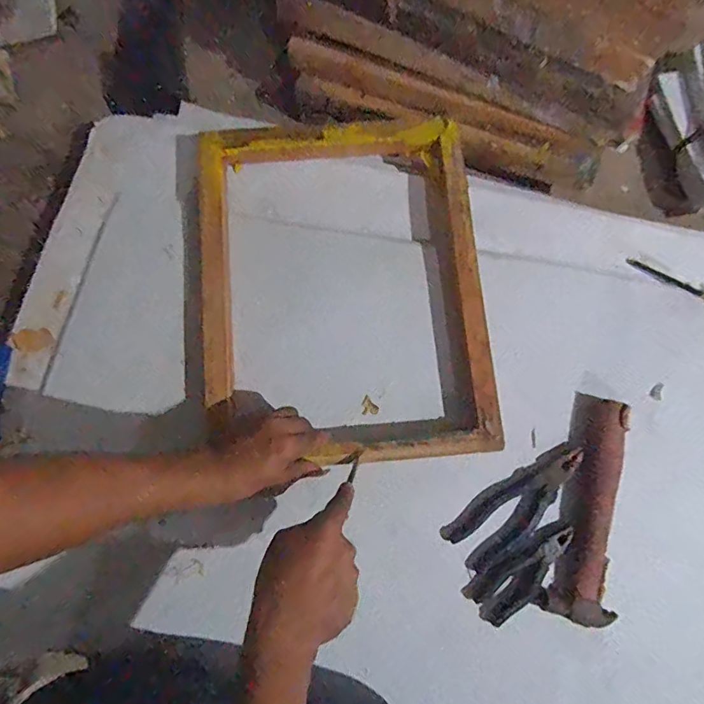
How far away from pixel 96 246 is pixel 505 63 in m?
0.575

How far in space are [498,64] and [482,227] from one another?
0.195 meters

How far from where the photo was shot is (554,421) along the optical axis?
0.593m

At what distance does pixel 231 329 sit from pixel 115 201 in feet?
0.786

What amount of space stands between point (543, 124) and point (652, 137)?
240 millimetres

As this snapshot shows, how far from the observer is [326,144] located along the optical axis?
0.644 meters

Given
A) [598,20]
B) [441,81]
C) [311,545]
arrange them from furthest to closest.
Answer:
1. [441,81]
2. [598,20]
3. [311,545]

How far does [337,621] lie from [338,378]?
292 millimetres

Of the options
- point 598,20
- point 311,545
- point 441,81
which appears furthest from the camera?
point 441,81

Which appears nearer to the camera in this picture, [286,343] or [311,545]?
[311,545]

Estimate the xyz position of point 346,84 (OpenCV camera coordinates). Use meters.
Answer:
(-0.007, -0.346, 0.599)

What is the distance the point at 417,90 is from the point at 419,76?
1.7cm

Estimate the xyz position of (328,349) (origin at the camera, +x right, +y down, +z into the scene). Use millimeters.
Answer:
(-31, -3, 624)

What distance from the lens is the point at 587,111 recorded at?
1.898 feet

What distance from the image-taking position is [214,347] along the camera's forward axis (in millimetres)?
601

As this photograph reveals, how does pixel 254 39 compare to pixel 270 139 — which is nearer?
pixel 254 39

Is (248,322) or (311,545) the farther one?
(248,322)

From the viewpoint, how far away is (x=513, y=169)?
2.177ft

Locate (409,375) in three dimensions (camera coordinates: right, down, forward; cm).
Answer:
(7.6, 3.1, 61.1)

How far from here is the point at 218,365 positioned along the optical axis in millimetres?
595

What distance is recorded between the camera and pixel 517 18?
1.749 ft

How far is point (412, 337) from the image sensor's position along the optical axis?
622 millimetres

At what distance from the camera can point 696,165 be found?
668 mm
